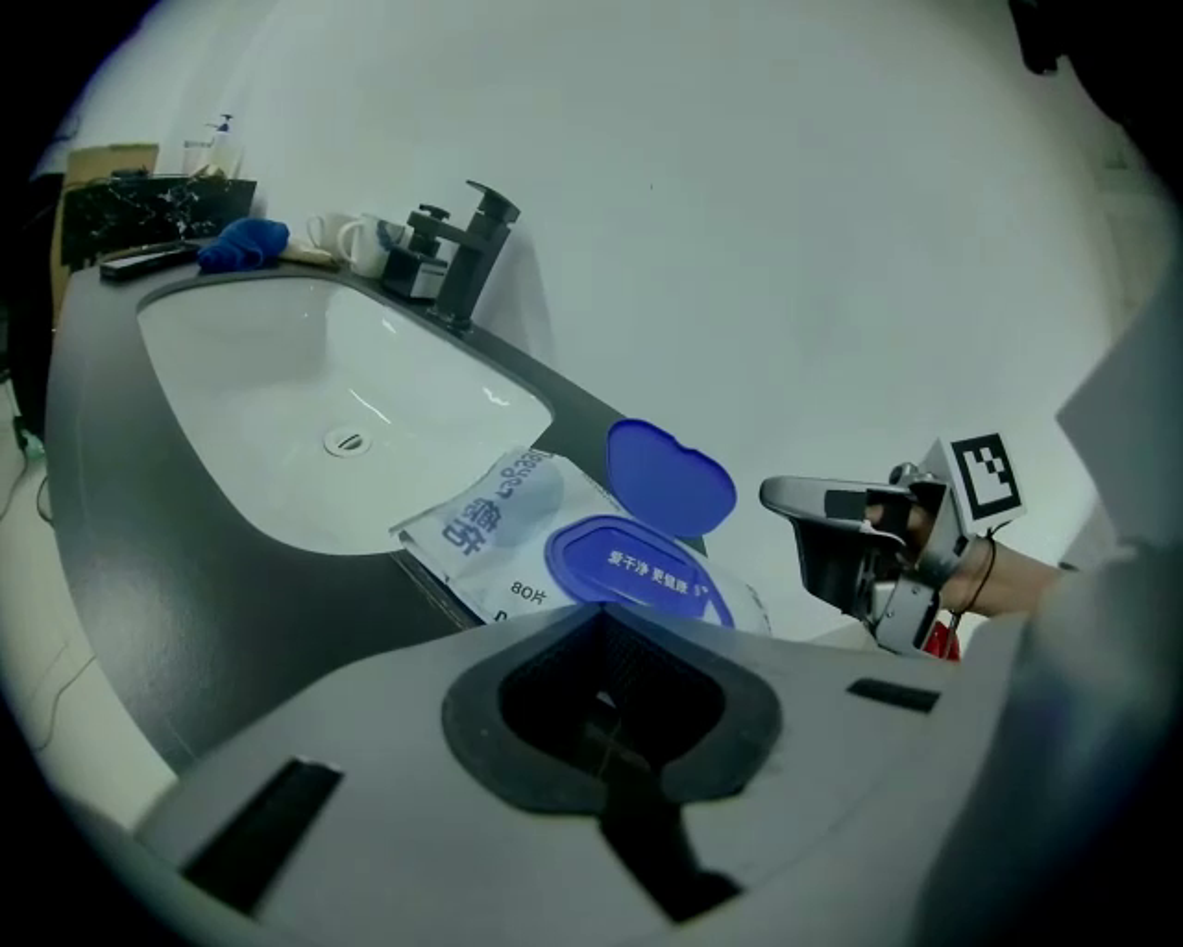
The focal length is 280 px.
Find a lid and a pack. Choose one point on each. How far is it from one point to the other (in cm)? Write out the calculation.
Lid: at (668, 479), depth: about 20.0 cm
Pack: at (529, 526), depth: about 13.1 cm
Offset across the image: about 8.8 cm
Depth offset = 20.0 - 13.1 = 6.9 cm
Total distance = sqrt(offset across the image^2 + depth offset^2) = sqrt(8.8^2 + 6.9^2) = 11.2 cm
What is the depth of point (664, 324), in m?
0.36
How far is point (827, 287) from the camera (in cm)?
28.4
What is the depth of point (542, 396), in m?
0.33
